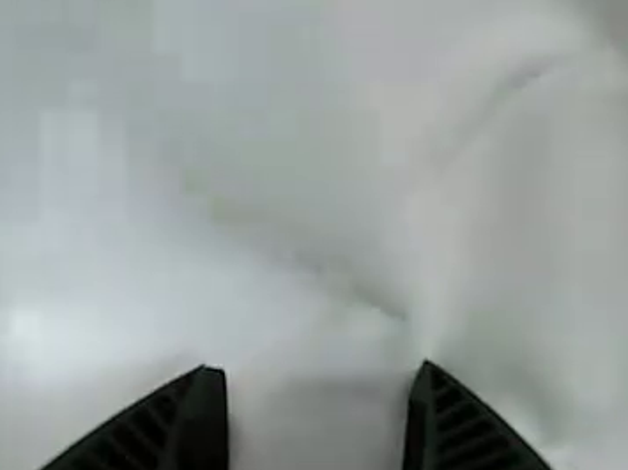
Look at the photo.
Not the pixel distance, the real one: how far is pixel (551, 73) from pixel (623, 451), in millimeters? ~78 millimeters
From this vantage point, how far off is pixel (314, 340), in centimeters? ~14.1 centimeters
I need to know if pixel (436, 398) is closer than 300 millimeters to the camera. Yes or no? Yes
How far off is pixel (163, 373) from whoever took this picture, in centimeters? ~14.2 centimeters
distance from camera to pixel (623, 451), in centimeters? ~15.9 centimeters
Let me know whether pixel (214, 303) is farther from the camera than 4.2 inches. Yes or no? Yes
